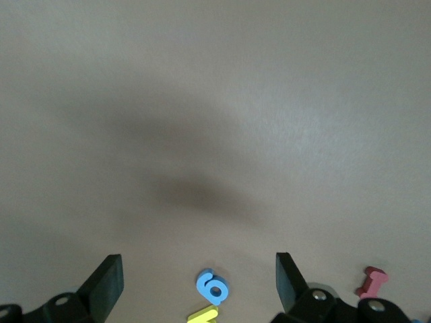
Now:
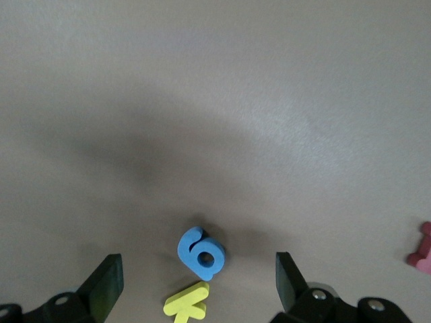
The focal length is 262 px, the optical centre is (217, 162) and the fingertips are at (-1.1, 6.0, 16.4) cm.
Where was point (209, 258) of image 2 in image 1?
[218, 290]
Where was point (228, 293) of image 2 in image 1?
[233, 314]
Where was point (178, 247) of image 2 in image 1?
[197, 283]
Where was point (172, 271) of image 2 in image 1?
[192, 298]
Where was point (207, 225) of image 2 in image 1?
[216, 267]
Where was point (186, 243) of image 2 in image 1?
[202, 281]
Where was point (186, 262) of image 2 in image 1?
[202, 293]
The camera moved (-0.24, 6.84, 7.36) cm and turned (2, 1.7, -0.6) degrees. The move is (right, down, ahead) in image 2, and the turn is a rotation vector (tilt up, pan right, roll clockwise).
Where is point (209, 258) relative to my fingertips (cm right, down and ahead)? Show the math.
In image 1: (218, 290)
Lens distortion: small
Without the rotation = (218, 290) rotated by (-2, -1.7, 0.6) degrees = (209, 302)
Disparity in y = 302 - 258 = 44 px
Pixels from centre = 302 - 162 = 140 px
Depth = (focal length * move down - pixels from centre * move ahead) / disparity = (262 * 6.84 - 140 * 7.36) / 44 = (1792.08 - 1030.4) / 44 = 761.68 / 44 = 17.3 cm
Right of the camera = (x - centre x) * depth / focal length = (209 - 217) * 17.3 / 262 = -0.5 cm
Down from the camera = (y - centre y) * depth / focal length = (258 - 162) * 17.3 / 262 = 6.3 cm
From the fingertips = (right, down, depth) - fingertips = (-0.5, 6.3, 17.3) - (-1.1, 6.0, 16.4) = (0.6, 0.3, 0.9) cm
Between the fingers? maybe
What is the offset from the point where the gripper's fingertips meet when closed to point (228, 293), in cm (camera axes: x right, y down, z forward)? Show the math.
In image 1: (233, 314)
Lens distortion: small
Without the rotation = (233, 314) rotated by (-2, -1.7, 0.6) degrees = (224, 326)
Disparity in y = 326 - 293 = 33 px
Pixels from centre = 326 - 162 = 164 px
Depth = (focal length * move down - pixels from centre * move ahead) / disparity = (262 * 6.84 - 164 * 7.36) / 33 = (1792.08 - 1207.04) / 33 = 585.04 / 33 = 17.7 cm
Right of the camera = (x - centre x) * depth / focal length = (228 - 217) * 17.7 / 262 = 0.7 cm
Down from the camera = (y - centre y) * depth / focal length = (293 - 162) * 17.7 / 262 = 8.8 cm
From the fingertips = (right, down, depth) - fingertips = (0.7, 8.8, 17.7) - (-1.1, 6.0, 16.4) = (1.8, 2.8, 1.3) cm
Between the fingers? no
